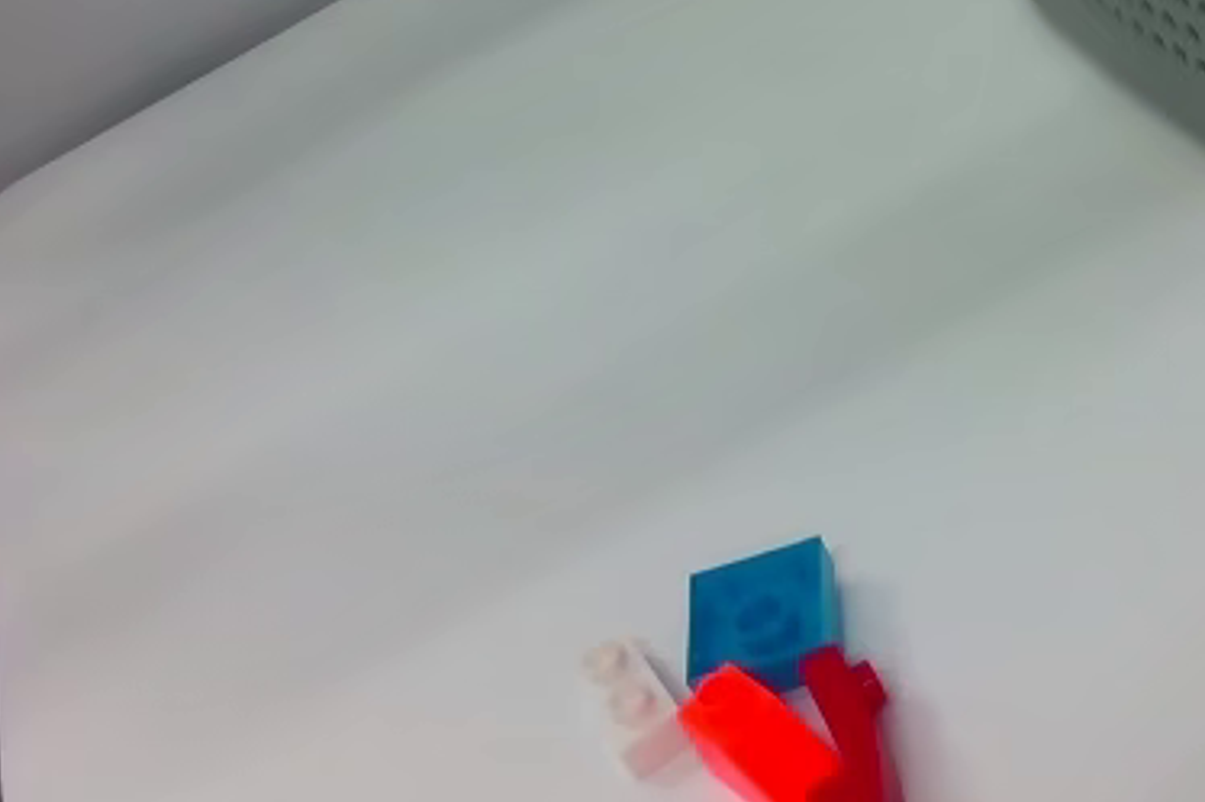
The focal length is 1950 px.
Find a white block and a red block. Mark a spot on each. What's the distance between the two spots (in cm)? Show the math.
White block: at (633, 703), depth ≈ 42.0 cm
Red block: at (749, 735), depth ≈ 38.8 cm
Difference in the image plane ≈ 2.5 cm
Depth difference = 42.0 - 38.8 = 3.2 cm
Total distance = sqrt(difference in the image plane^2 + depth difference^2) = sqrt(2.5^2 + 3.2^2) = 4.1 cm
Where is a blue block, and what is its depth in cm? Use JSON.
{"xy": [761, 613], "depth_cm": 41.8}
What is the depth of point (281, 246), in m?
0.670
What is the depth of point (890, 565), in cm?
42.8
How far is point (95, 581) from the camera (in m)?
0.554
